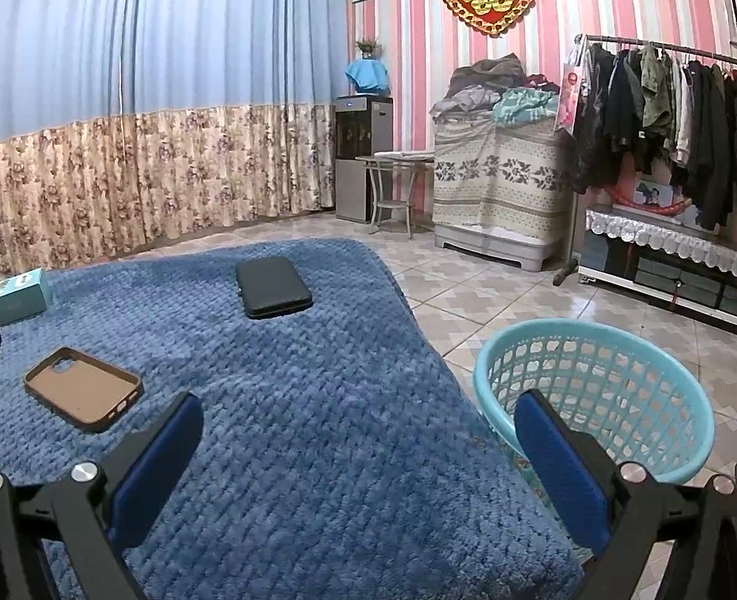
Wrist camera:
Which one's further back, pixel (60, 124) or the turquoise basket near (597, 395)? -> Pixel (60, 124) is deeper.
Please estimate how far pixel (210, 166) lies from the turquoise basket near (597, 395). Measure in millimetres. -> approx 2781 millimetres
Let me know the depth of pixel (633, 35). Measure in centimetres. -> That's 142.0 centimetres.
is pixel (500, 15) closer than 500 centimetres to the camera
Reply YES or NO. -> YES.
